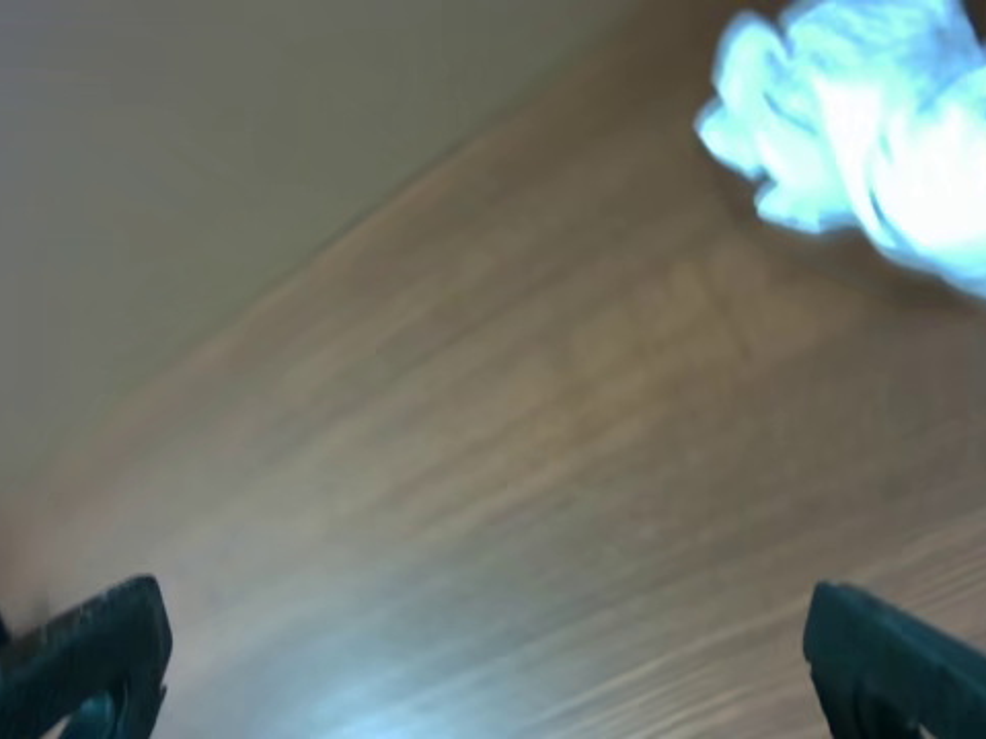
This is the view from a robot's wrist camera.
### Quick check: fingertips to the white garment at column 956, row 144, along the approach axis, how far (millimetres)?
242 mm

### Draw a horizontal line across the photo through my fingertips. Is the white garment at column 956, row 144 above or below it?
Above

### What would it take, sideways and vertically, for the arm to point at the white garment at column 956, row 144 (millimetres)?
Right 203 mm / up 39 mm

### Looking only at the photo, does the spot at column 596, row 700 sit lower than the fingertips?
Yes

